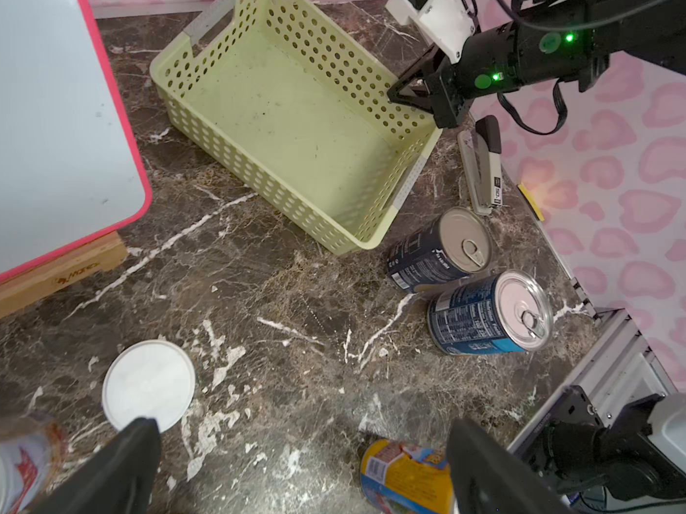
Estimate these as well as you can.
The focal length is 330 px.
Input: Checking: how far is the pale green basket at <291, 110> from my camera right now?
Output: About 46 cm.
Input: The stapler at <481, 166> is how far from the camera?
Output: Around 58 cm.
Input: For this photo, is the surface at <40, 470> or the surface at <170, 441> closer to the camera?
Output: The closer one is the surface at <40, 470>.
